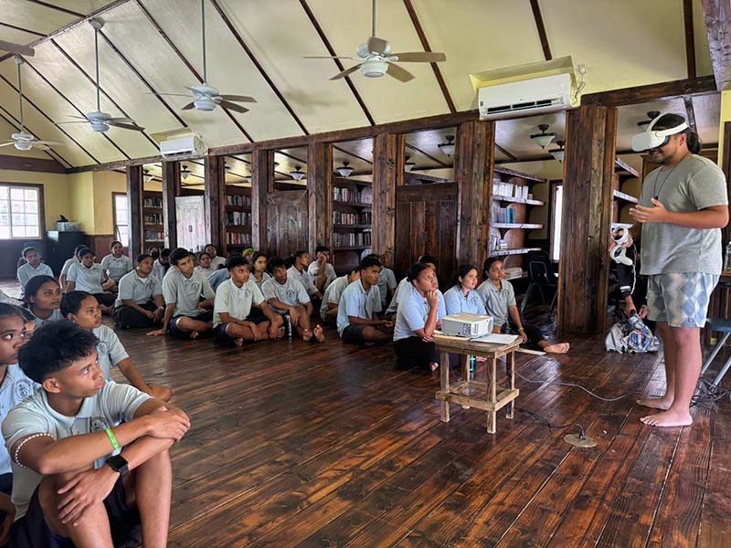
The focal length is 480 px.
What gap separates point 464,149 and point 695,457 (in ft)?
14.7

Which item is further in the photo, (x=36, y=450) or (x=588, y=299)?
(x=588, y=299)

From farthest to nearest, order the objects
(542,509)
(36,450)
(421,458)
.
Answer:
1. (421,458)
2. (542,509)
3. (36,450)

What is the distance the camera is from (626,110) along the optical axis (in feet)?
20.2

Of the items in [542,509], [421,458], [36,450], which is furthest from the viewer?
[421,458]

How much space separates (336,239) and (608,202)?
14.5 feet

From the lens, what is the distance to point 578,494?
6.88 feet

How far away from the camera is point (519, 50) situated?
5.19 m

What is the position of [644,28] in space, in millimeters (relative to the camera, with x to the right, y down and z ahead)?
(2616, -2299, 4461)

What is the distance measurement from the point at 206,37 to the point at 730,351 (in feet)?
23.9

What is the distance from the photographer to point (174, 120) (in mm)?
8781

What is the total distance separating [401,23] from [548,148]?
4051 millimetres

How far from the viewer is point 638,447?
2537 mm

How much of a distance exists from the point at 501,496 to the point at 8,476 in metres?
1.93

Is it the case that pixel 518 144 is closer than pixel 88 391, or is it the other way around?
pixel 88 391

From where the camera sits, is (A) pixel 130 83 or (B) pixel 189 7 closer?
(B) pixel 189 7

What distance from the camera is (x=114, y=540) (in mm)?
1485

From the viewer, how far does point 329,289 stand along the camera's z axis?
19.6 feet

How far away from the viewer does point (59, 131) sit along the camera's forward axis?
428 inches

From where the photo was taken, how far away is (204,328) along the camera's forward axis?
533 cm

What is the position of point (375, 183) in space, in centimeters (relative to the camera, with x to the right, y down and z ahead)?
(14, -133, 694)

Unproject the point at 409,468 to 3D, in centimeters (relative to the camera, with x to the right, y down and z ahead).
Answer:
(22, 95, 233)

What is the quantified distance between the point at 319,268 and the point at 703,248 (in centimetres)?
486
